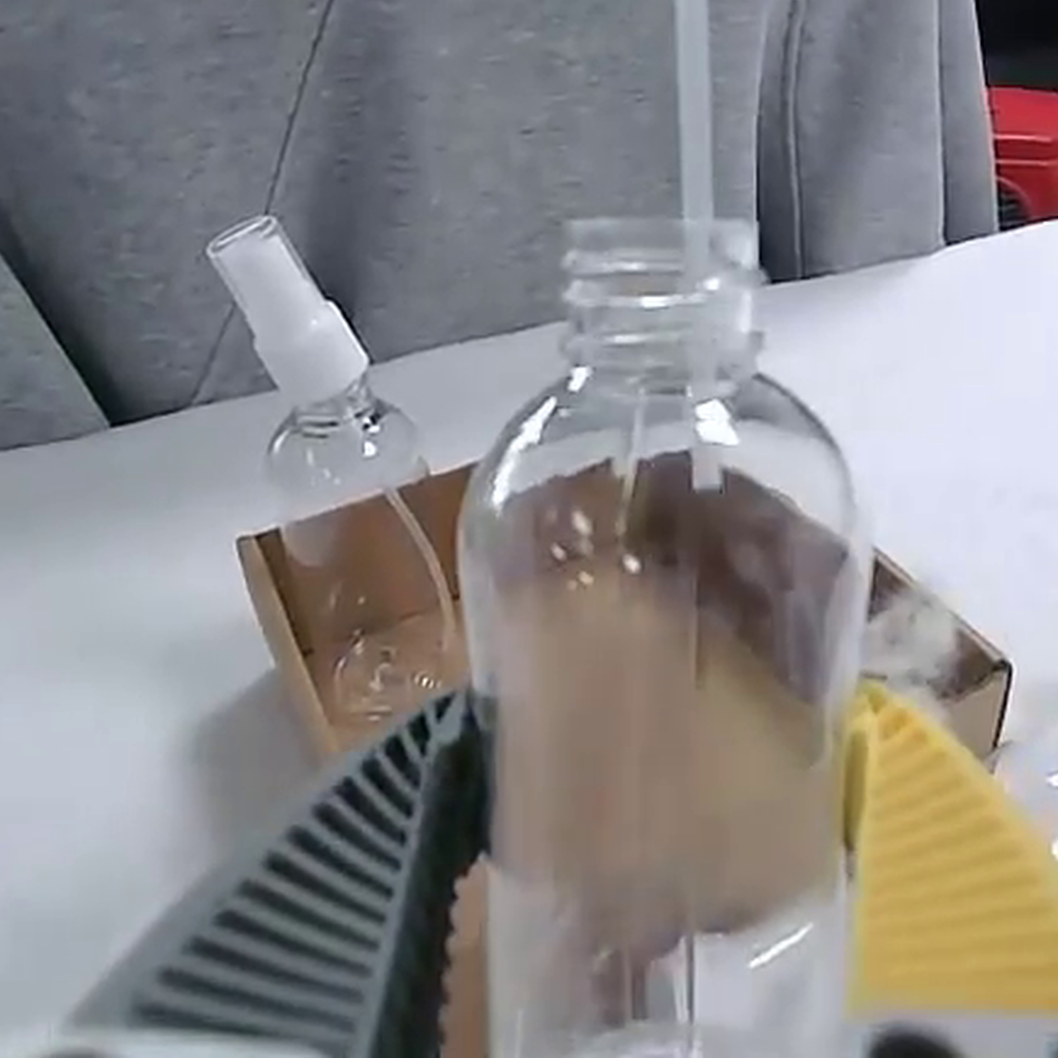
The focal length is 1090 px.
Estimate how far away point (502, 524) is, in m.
0.099
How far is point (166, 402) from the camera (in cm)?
53.9
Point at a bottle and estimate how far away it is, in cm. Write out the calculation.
Location: (341, 448)
Opposite edges: (272, 482), (416, 444)
Span in the image = sqrt((416 - 272)**2 + (482 - 444)**2) = 149 px
Real span ~ 4.1 cm
Depth = focal length * real span / span in the image = 1090 * 4.1 / 149 = 30.0 cm
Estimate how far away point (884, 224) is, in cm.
58.4
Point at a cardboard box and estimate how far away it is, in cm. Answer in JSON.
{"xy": [390, 594], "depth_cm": 34.6}
